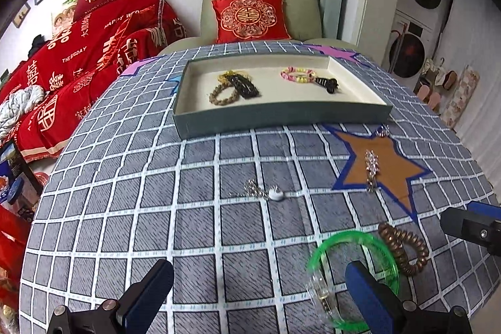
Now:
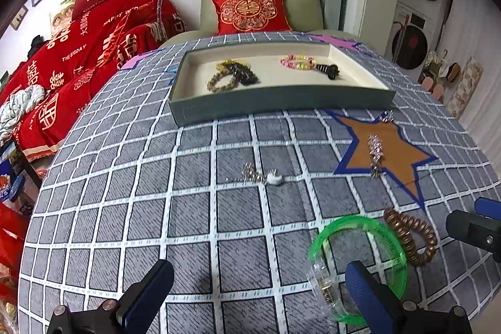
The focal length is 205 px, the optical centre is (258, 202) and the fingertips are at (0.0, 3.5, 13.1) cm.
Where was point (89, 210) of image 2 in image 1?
[93, 219]
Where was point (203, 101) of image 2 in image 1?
[207, 116]
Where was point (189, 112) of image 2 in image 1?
[192, 125]
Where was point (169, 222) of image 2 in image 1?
[175, 235]
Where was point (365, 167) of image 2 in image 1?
[362, 182]
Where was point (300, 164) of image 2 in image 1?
[300, 180]
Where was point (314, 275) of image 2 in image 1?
[313, 286]
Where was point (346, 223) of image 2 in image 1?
[342, 237]
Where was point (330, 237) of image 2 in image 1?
[327, 250]
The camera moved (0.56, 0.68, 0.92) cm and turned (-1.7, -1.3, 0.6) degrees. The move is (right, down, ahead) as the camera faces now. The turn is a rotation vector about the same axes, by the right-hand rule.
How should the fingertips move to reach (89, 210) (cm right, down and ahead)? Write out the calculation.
Same point in image 1: (93, 219)
Lens distortion: too large to triangulate
Estimated depth ≈ 15.5 cm
Right of the camera ≈ -17.1 cm
Down from the camera ≈ 0.8 cm
Offset = (right, down, depth) - fingertips = (-17.1, 0.8, 15.5) - (0.0, 3.5, 13.1) = (-17.1, -2.7, 2.4) cm
If I closed now, would that point be between the fingertips? no
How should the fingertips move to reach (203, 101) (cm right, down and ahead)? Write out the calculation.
Same point in image 1: (207, 116)
Lens distortion: too large to triangulate
Estimated depth ≈ 18.7 cm
Right of the camera ≈ -5.6 cm
Down from the camera ≈ -10.3 cm
Offset = (right, down, depth) - fingertips = (-5.6, -10.3, 18.7) - (0.0, 3.5, 13.1) = (-5.6, -13.8, 5.6) cm
If I closed now, would that point be between the fingertips? no
